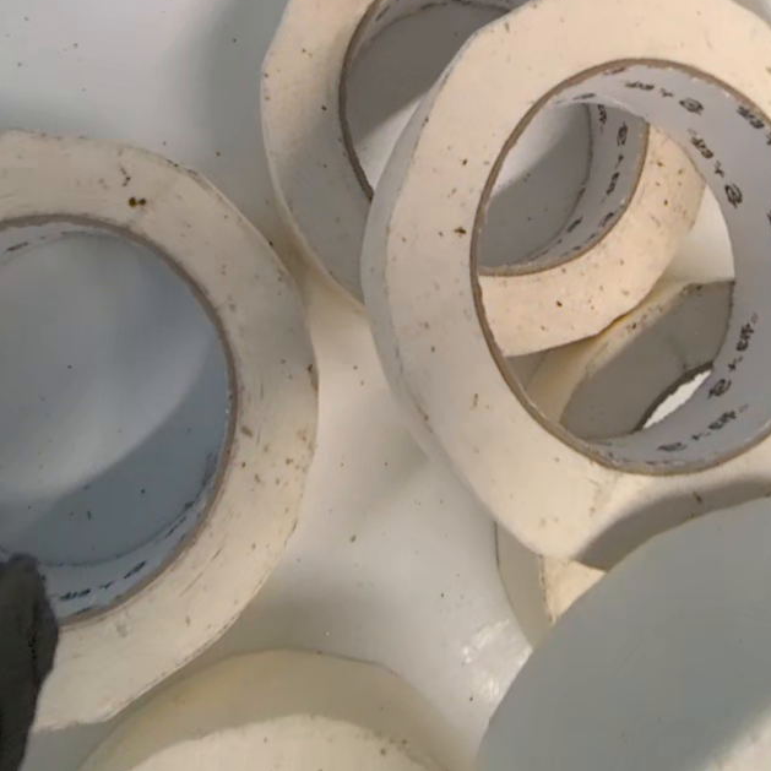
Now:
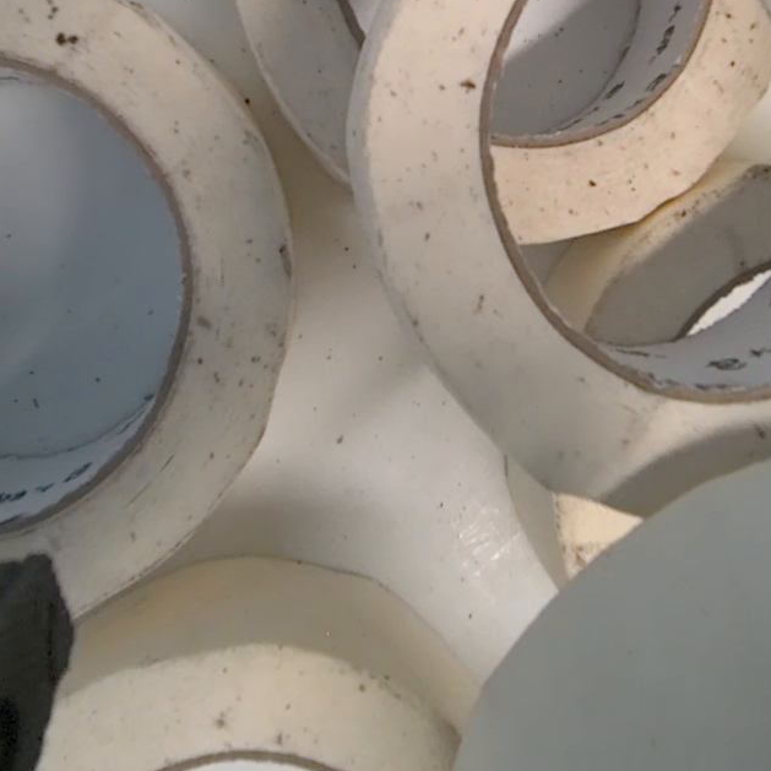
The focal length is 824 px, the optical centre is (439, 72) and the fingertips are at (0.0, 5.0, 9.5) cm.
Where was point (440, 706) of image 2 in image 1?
[448, 766]
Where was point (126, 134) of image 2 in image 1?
[184, 276]
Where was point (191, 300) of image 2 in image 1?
[236, 413]
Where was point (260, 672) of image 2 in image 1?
[295, 740]
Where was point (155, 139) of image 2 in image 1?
[207, 280]
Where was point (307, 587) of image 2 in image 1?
[329, 672]
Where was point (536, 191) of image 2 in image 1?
[514, 312]
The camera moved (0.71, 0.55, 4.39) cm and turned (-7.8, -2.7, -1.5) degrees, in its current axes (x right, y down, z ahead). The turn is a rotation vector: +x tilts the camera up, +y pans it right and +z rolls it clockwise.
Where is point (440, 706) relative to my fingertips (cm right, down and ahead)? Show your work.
Same point in image 1: (448, 766)
Lens distortion: small
With the camera's turn undone = (448, 766) rotated by (7.8, 2.7, 1.5) degrees = (469, 594)
Disparity in y = 594 - 706 = -112 px
Pixels from centre = 594 - 72 = 522 px
Depth = (focal length · move down - pixels from centre · move ahead) / disparity = (824 · 0.55 - 522 · 4.39) / (-112) = (453.2 - 2291.58) / (-112) = -1838.38 / (-112) = 16.4 cm
Right of the camera ≈ 0.0 cm
Down from the camera ≈ 11.8 cm
From the fingertips = (right, down, depth) - fingertips = (0.0, 11.8, 16.4) - (0.0, 5.0, 9.5) = (0.0, 6.8, 6.9) cm
Is that point where the fingertips would close? no
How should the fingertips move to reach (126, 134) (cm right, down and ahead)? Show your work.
Same point in image 1: (184, 276)
Lens distortion: small
With the camera's turn undone = (184, 276) rotated by (7.8, 2.7, 1.5) degrees = (228, 152)
Disparity in x = 228 - 126 = 102 px
Pixels from centre = 228 - 439 = -211 px
Depth = (focal length · move right - pixels from centre · move ahead) / disparity = (824 · 0.71 - (-211) · 4.39) / 102 = (585.04 - (-926.29)) / 102 = 1511.33 / 102 = 14.8 cm
Right of the camera = (x - centre x) · depth / focal length = (126 - 439) · 14.8 / 824 = -5.6 cm
Down from the camera = (y - centre y) · depth / focal length = (134 - 72) · 14.8 / 824 = 1.1 cm
From the fingertips = (right, down, depth) - fingertips = (-5.6, 1.1, 14.8) - (0.0, 5.0, 9.5) = (-5.6, -3.9, 5.3) cm
Is that point where the fingertips would close? no
